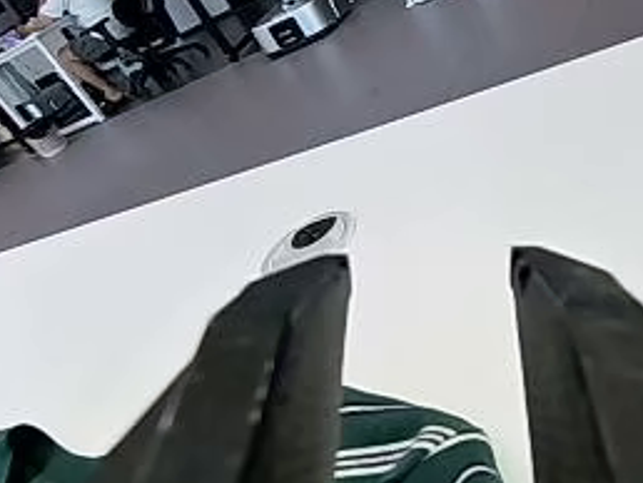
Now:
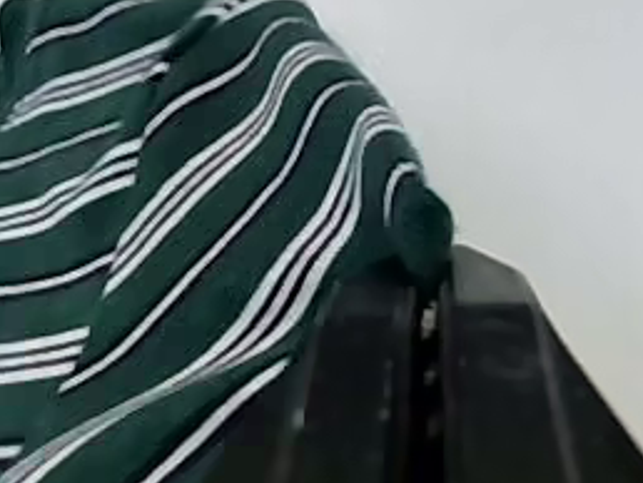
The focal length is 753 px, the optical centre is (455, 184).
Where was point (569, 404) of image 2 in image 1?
on the gripper
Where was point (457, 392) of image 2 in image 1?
on the gripper
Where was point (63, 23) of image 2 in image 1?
hidden
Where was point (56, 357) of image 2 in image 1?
out of view
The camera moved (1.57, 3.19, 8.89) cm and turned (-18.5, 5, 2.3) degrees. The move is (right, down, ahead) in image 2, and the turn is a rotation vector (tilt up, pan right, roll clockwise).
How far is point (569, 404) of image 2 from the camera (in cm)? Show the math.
Match in image 1: it moves with the camera, so can't triangulate
Estimated depth ≈ 6.7 cm
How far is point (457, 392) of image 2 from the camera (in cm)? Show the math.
Match in image 1: it moves with the camera, so can't triangulate
Estimated depth ≈ 6.8 cm
